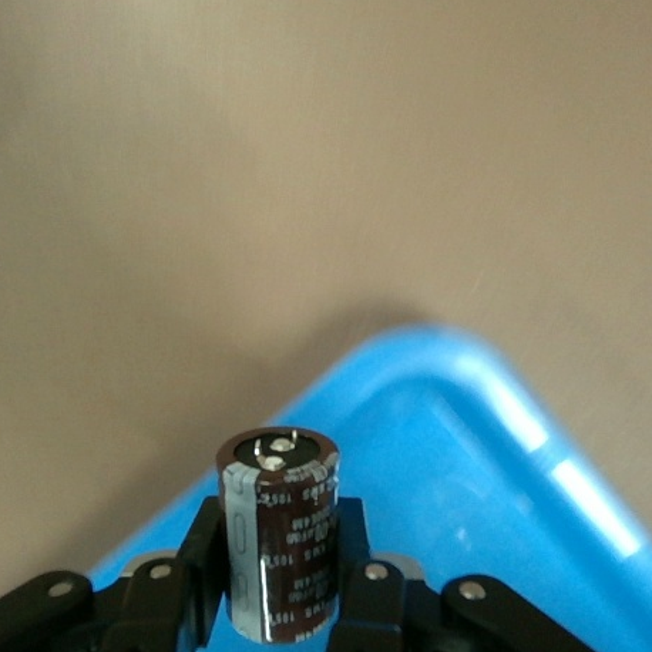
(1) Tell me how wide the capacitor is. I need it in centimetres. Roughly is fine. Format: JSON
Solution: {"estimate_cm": 3}
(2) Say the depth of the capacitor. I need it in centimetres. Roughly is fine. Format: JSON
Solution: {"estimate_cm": 13}
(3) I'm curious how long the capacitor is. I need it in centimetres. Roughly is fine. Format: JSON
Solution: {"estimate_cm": 5}
